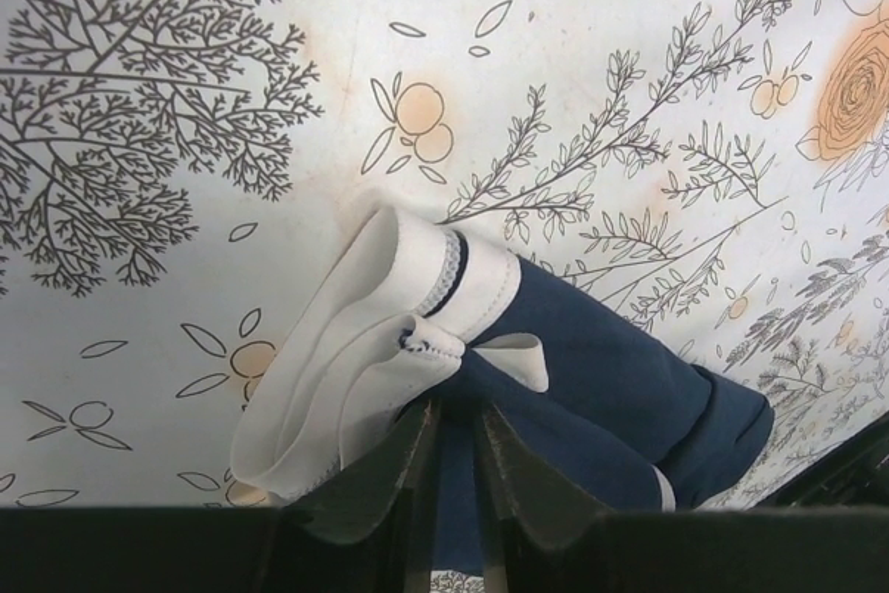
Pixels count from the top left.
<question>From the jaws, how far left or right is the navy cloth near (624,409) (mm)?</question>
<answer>That's 53 mm to the right.</answer>
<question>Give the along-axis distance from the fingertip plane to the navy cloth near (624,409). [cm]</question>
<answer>About 1.9 cm along the axis.</answer>
